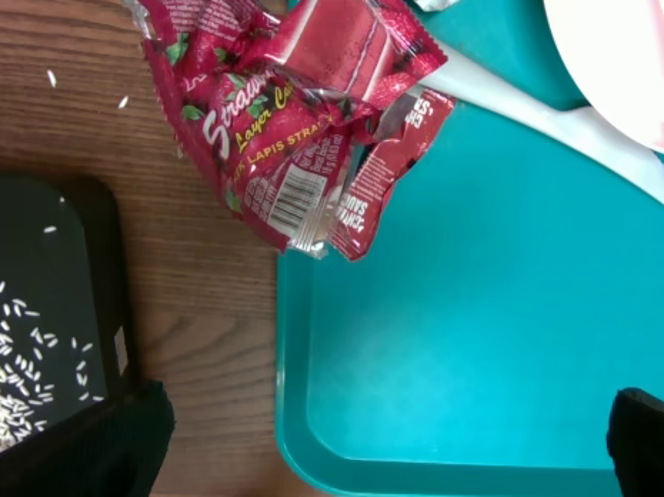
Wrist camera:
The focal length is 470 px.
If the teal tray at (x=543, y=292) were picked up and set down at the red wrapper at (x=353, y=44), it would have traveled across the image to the left.
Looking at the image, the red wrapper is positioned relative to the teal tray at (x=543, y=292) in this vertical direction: up.
